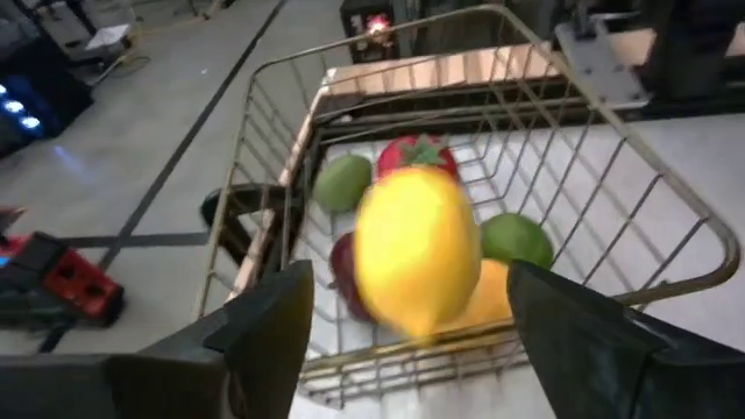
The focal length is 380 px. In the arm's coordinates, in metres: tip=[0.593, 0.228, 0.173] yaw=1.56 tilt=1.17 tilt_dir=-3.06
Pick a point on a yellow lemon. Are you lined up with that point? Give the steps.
Yellow lemon: pixel (416, 251)
Spot straight below the gripper: (426, 342)
Error right in the picture ≈ 0.001 m
Error up in the picture ≈ 0.022 m
Picture right, in the arm's axes = (cos(yaw), sin(yaw)) = (cos(1.56), sin(1.56)) = (0.011, 1.000)
Picture up, in the arm's axes = (-sin(yaw), cos(yaw)) = (-1.000, 0.011)
Move = error right × picture right + error up × picture up = 0.001 × (0.011, 1.000) + 0.022 × (-1.000, 0.011) = (-0.022, 0.001) m
Target = tip + move = (0.593, 0.228) + (-0.022, 0.001) = (0.571, 0.229) m
Length of the move = √((-0.022)² + 0.001²) = 0.022 m
Lined up (within 0.02 m)? 0.022 ≥ 0.02, so no
